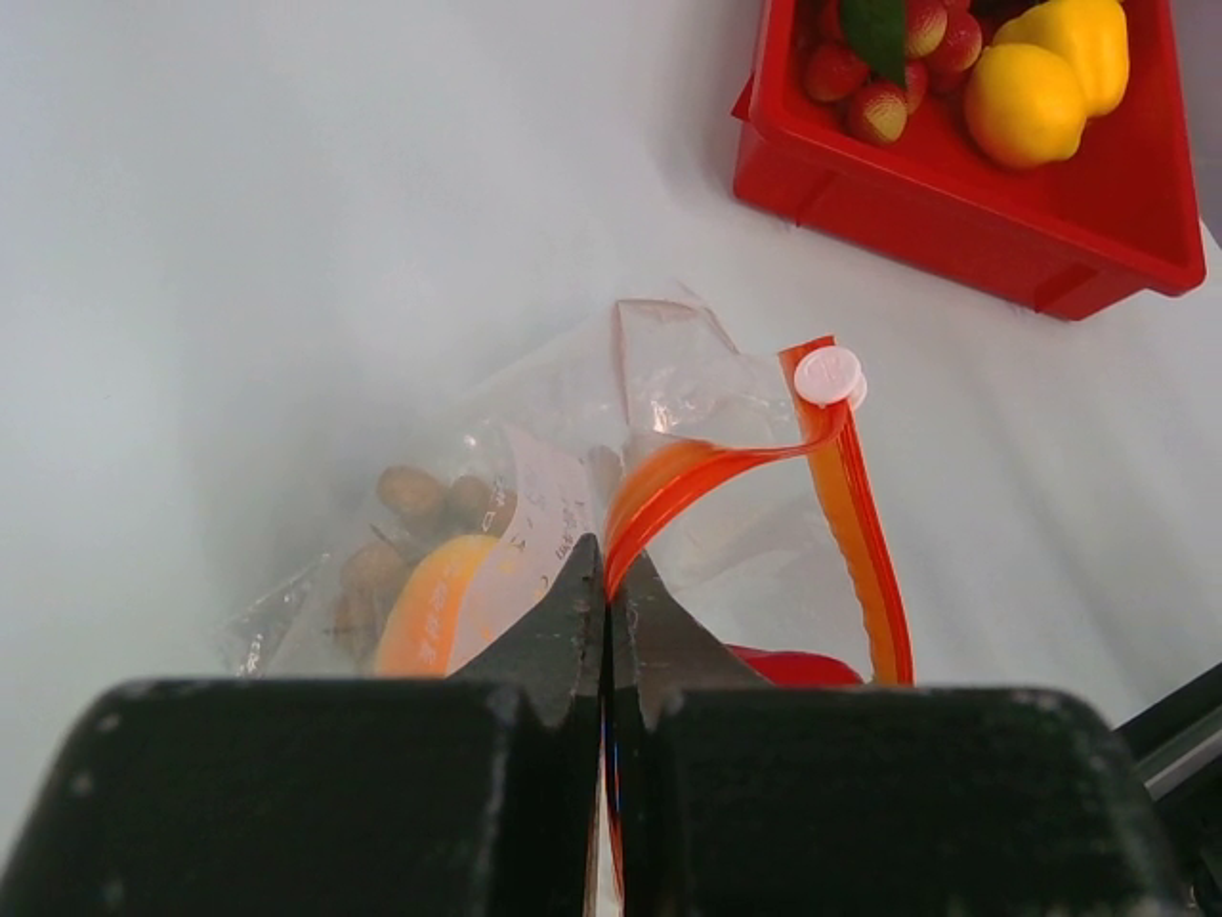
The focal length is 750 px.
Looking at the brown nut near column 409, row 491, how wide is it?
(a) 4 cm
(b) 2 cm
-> b
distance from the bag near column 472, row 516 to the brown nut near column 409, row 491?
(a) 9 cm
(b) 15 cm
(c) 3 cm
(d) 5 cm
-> c
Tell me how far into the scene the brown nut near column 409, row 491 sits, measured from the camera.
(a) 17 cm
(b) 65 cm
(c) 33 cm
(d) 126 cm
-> c
